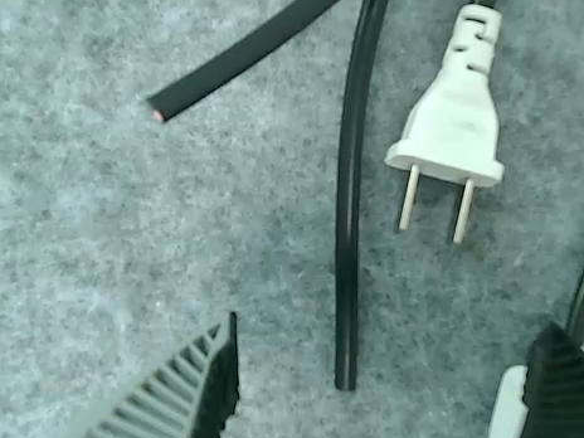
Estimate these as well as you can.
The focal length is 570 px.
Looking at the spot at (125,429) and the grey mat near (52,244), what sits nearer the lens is the spot at (125,429).
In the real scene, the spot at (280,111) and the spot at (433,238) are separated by 4.7 cm, point to point.
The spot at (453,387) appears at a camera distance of 14.3 cm.
